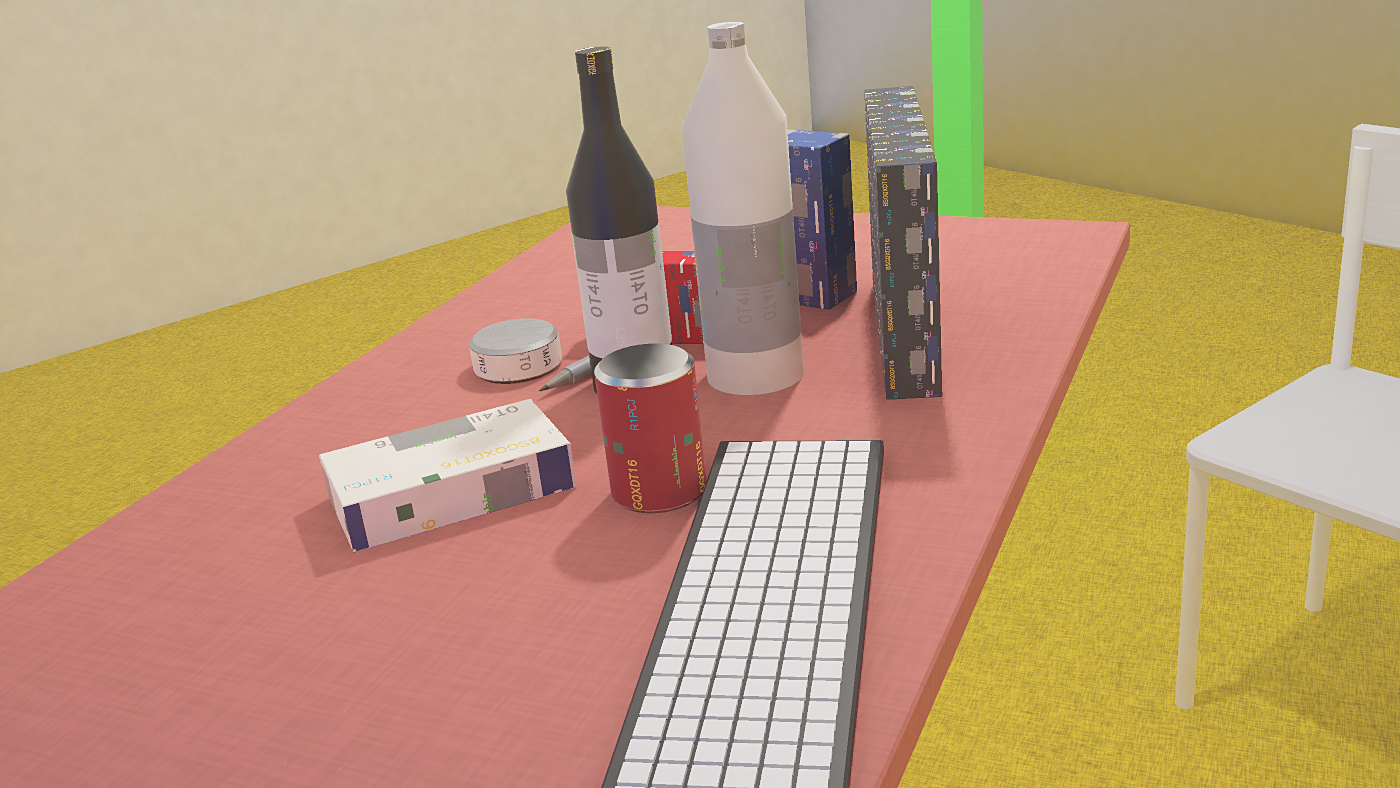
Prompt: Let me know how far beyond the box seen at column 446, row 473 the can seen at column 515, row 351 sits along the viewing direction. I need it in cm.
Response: ~23.1 centimeters

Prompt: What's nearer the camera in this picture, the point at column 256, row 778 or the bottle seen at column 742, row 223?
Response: the point at column 256, row 778

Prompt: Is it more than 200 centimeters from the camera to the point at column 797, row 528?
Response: no

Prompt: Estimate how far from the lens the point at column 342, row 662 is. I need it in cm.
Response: ~86.5 centimeters

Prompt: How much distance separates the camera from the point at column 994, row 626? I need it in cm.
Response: ~239.0 centimeters

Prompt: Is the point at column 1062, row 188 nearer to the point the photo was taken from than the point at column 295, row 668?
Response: no

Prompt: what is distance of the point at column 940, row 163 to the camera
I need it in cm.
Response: ~277.4 centimeters

